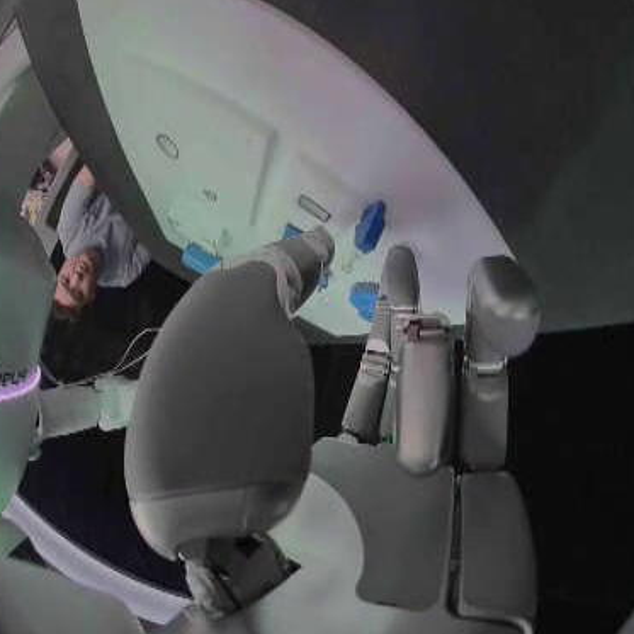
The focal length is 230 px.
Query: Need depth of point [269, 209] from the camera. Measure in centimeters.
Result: Relative to the camera, point [269, 209] sits at a depth of 18.4 centimeters.
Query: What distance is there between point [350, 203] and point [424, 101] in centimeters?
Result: A string stretched from point [350, 203] to point [424, 101] would measure 6.8 centimeters.
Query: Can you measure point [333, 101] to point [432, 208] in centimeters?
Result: distance from point [333, 101] to point [432, 208] is roughly 7.7 centimeters
